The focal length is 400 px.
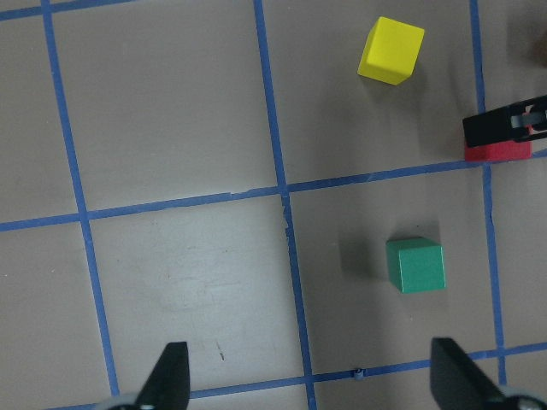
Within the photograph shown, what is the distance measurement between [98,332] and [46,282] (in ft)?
0.297

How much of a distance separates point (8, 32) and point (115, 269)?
0.302 metres

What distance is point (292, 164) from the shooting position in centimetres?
48.1

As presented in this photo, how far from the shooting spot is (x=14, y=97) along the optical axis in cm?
46.8

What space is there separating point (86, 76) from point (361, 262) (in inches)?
15.61

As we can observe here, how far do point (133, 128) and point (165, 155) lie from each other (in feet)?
0.157

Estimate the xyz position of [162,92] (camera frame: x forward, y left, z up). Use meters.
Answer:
(0.469, 0.138, 0.131)

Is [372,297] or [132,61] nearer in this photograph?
[132,61]

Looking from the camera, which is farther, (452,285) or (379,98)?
(452,285)

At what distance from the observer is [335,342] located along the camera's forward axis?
1.682 feet

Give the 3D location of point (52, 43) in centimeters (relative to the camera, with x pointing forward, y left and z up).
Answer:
(46.0, 26.3, 18.5)

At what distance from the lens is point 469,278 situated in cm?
50.1

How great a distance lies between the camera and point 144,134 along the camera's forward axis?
0.476 m

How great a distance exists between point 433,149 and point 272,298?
0.268 meters

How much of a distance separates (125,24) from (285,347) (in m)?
0.435

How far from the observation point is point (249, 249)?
0.495 meters

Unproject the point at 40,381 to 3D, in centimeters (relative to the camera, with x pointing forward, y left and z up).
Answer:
(51.9, 31.3, -23.1)

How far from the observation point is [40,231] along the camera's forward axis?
0.490 m

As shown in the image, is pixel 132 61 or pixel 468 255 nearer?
pixel 132 61

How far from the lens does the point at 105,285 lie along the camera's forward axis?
1.642 feet

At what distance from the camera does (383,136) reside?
47.4 centimetres
